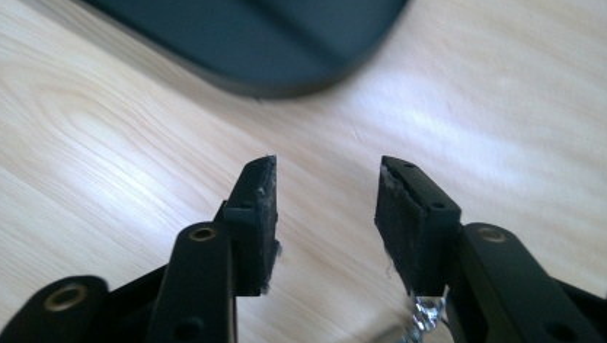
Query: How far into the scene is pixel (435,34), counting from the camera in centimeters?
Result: Roughly 18.6cm.
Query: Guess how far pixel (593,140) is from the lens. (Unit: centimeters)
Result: Roughly 18.3cm.
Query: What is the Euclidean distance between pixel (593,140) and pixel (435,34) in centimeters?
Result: Roughly 11.0cm.
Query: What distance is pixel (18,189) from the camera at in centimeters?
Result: Roughly 17.7cm.
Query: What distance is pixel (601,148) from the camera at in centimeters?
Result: Roughly 18.2cm.
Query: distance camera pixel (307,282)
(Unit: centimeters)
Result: Roughly 17.5cm.
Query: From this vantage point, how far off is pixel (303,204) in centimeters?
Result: Roughly 17.8cm.
